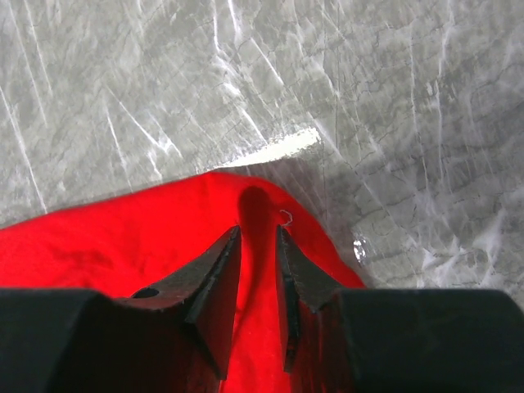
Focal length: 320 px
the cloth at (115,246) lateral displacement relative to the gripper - left by 0.107 metres
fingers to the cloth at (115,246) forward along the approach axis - 0.040 metres
